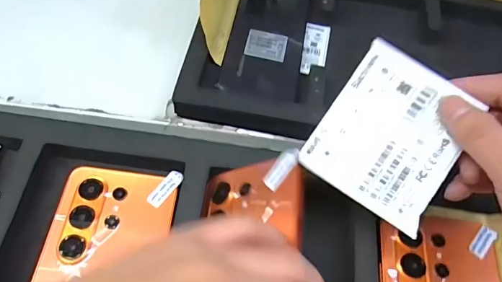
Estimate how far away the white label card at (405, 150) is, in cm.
22.8
